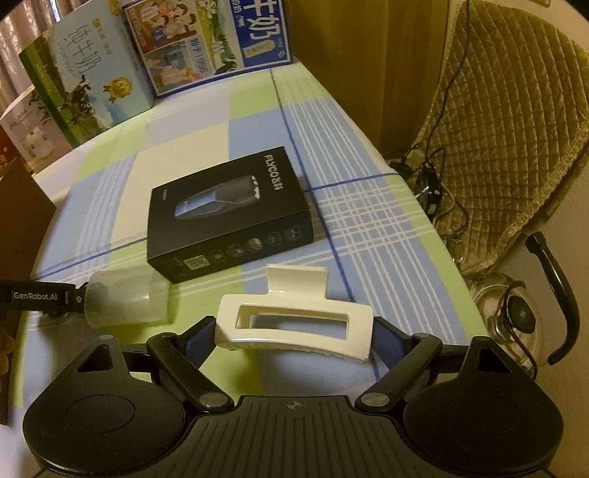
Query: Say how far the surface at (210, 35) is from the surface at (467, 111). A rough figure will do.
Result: approx. 583 mm
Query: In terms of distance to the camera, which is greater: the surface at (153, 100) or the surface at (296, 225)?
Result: the surface at (153, 100)
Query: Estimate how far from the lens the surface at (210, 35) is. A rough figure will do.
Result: approx. 356 mm
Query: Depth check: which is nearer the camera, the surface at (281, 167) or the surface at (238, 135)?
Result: the surface at (281, 167)
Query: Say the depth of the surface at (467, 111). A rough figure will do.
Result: approx. 499 mm
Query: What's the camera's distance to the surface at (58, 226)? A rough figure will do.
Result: approx. 285 mm
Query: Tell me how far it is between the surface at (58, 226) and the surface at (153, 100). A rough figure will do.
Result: approx. 307 mm
